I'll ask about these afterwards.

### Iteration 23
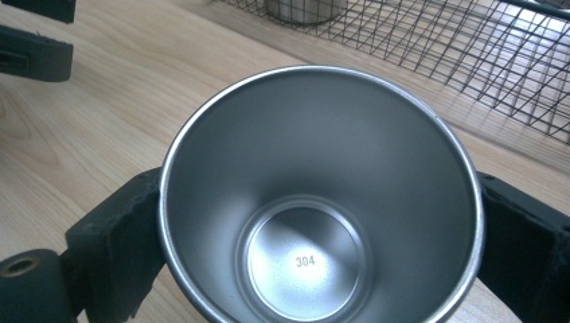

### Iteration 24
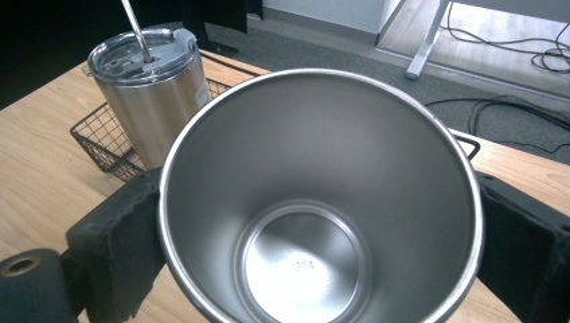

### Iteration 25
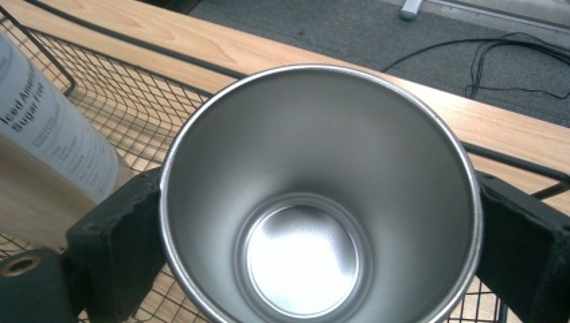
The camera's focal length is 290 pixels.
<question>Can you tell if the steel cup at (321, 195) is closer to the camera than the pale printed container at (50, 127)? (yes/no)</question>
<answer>yes</answer>
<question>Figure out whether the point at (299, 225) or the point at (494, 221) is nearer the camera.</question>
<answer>the point at (494, 221)</answer>
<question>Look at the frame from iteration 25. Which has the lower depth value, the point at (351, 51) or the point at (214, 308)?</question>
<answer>the point at (214, 308)</answer>
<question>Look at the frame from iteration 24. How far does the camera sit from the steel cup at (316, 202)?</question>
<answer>128 millimetres</answer>
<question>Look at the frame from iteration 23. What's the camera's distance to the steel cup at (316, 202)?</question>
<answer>127 millimetres</answer>
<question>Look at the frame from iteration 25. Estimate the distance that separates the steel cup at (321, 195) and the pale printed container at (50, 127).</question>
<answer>149 millimetres</answer>
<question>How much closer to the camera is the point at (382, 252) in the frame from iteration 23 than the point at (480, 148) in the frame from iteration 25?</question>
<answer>150 millimetres</answer>
